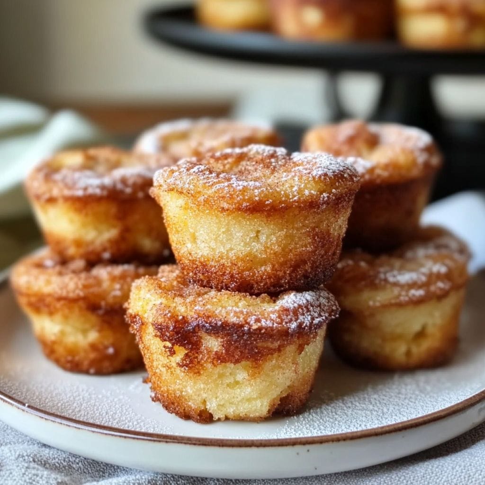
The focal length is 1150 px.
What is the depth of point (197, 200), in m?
0.309
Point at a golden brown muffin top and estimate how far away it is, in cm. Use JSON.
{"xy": [227, 308], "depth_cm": 30.4}
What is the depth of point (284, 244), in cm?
31.0
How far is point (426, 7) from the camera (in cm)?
47.5
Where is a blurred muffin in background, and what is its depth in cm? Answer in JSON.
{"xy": [202, 137], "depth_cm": 40.1}
